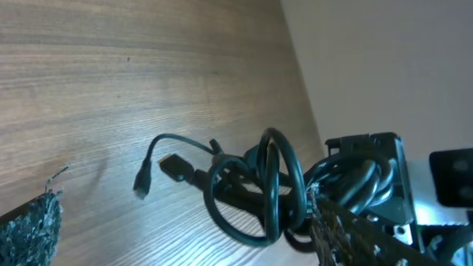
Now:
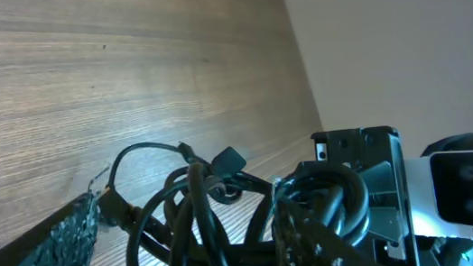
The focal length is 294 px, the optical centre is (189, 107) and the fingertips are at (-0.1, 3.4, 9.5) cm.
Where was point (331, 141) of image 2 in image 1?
[344, 145]
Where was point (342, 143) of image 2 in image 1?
[354, 147]
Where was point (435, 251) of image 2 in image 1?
[432, 248]
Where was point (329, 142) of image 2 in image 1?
[342, 147]
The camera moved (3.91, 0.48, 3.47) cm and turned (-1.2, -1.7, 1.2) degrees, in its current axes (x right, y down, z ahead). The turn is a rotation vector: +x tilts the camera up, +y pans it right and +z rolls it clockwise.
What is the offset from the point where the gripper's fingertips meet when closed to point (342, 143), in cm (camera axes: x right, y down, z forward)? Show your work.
Match in image 1: (354, 147)
Lens distortion: small
Corrected for the turn = (354, 147) rotated by (1.2, 1.7, -1.2) degrees = (366, 138)
Shift in x = 366 - 342 = 24 px
Pixels from centre = 366 - 189 = 177 px
Depth = (focal length · move right - pixels from centre · move ahead) / shift = (294 · 3.91 - 177 · 3.47) / 24 = (1149.54 - 614.19) / 24 = 535.35 / 24 = 22.3 cm
Right of the camera = (x - centre x) · depth / focal length = (342 - 189) · 22.3 / 294 = 11.6 cm
Down from the camera = (y - centre y) · depth / focal length = (143 - 107) · 22.3 / 294 = 2.7 cm
From the fingertips = (right, down, depth) - fingertips = (11.6, 2.7, 22.3) - (-0.1, 3.4, 9.5) = (11.7, -0.7, 12.8) cm
Between the fingers? no
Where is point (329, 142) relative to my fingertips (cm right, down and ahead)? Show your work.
Match in image 1: (342, 147)
Lens distortion: small
Corrected for the turn = (342, 147) rotated by (1.2, 1.7, -1.2) degrees = (354, 138)
Shift in x = 354 - 329 = 25 px
Pixels from centre = 354 - 189 = 165 px
Depth = (focal length · move right - pixels from centre · move ahead) / shift = (294 · 3.91 - 165 · 3.47) / 25 = (1149.54 - 572.55) / 25 = 576.99 / 25 = 23.1 cm
Right of the camera = (x - centre x) · depth / focal length = (329 - 189) · 23.1 / 294 = 11.0 cm
Down from the camera = (y - centre y) · depth / focal length = (142 - 107) · 23.1 / 294 = 2.8 cm
From the fingertips = (right, down, depth) - fingertips = (11.0, 2.8, 23.1) - (-0.1, 3.4, 9.5) = (11.1, -0.6, 13.6) cm
Between the fingers? no
